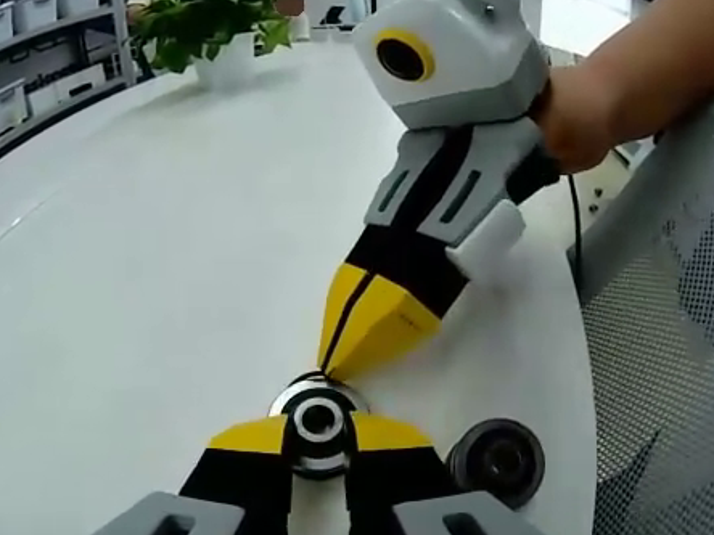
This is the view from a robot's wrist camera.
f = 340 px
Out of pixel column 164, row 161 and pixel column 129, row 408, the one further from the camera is pixel column 164, row 161.
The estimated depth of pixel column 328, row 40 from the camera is 155.5 centimeters.
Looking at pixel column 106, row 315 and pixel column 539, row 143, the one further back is pixel column 106, row 315.
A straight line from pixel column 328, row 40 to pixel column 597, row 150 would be 184.5 centimeters long.
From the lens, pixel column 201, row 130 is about 42.8 centimeters away.
